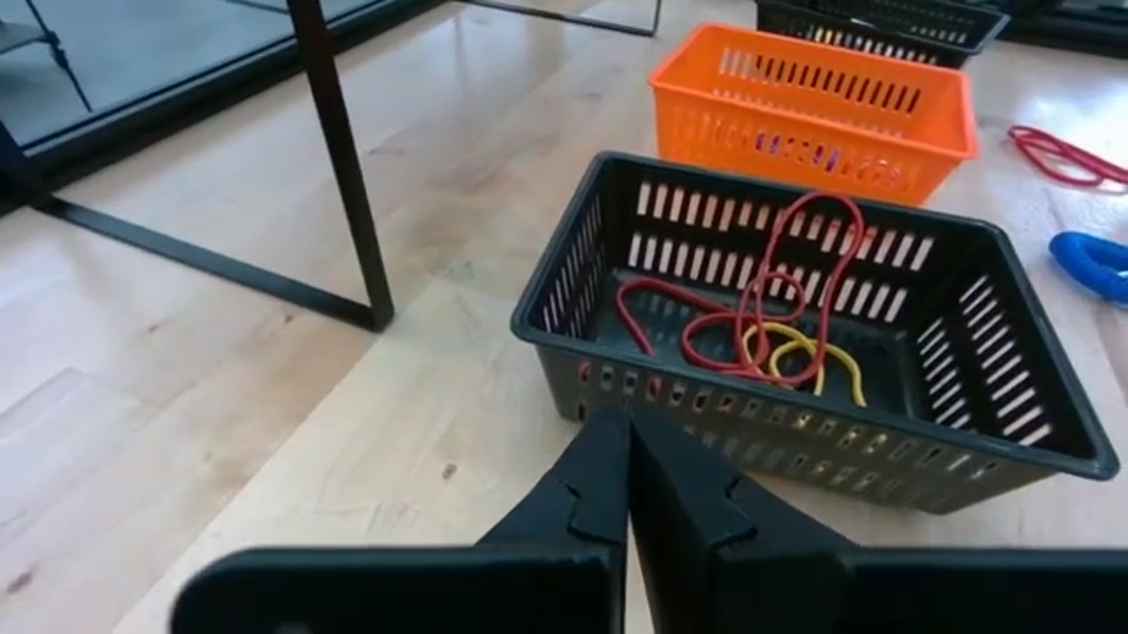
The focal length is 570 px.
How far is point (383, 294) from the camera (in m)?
0.23
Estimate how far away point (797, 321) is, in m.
0.24
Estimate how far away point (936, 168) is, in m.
0.25
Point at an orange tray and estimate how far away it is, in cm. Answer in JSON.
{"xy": [781, 85], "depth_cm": 35.4}
